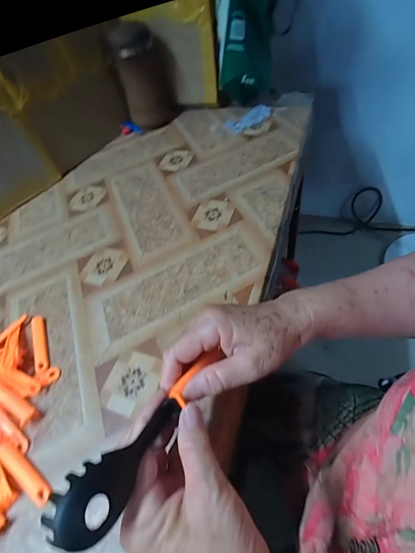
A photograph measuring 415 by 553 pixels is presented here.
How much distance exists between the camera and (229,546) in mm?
170

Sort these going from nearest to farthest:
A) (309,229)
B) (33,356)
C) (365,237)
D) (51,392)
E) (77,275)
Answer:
(51,392) < (33,356) < (77,275) < (365,237) < (309,229)

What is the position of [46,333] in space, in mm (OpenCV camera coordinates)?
(-195, 69, 371)

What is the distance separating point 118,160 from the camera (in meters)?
0.626

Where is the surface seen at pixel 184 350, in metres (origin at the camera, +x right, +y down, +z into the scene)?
(-0.018, 0.058, 0.240)

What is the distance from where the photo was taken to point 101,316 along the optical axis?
14.82 inches

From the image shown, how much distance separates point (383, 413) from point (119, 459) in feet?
0.742

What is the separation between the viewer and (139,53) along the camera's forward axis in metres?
0.570

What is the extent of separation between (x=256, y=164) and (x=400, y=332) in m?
0.357

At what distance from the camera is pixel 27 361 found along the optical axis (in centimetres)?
35.0

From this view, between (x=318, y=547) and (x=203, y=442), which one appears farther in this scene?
(x=318, y=547)

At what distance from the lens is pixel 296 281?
40.71 inches

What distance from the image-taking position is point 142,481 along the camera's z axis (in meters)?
0.195

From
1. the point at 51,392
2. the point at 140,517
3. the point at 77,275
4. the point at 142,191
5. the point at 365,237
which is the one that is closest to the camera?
the point at 140,517

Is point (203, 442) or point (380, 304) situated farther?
point (380, 304)

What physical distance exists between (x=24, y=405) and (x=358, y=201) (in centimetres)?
153.1

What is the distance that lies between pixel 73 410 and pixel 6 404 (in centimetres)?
6.9

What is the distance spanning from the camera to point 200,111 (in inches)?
28.25

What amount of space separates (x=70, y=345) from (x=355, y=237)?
1.418 metres

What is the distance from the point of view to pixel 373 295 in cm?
28.3

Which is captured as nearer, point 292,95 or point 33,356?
point 33,356

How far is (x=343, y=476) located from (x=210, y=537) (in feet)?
0.711

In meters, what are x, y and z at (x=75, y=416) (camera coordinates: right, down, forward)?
(-0.131, 0.139, 0.303)
